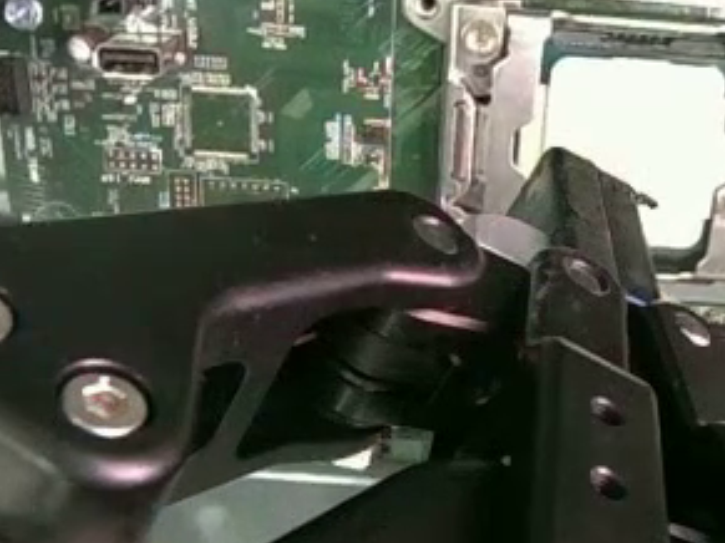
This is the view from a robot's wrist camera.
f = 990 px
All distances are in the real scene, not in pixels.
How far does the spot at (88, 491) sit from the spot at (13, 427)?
0.6 cm
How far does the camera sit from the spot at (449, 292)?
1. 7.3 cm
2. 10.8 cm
2. 10.8 cm
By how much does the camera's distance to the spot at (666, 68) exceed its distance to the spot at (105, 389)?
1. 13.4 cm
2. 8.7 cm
1. 13.4 cm
